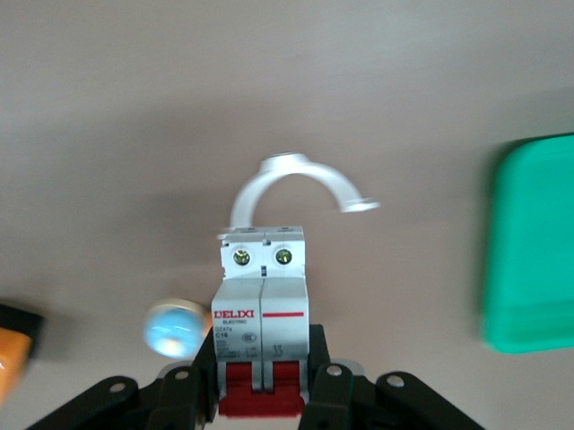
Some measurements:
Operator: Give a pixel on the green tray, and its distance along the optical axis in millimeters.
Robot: [529, 241], 397 mm
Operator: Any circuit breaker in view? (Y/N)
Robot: Y
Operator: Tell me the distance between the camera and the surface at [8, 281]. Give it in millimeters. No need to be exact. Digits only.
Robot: 370
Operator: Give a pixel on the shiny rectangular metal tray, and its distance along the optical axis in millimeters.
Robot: Shiny rectangular metal tray not found
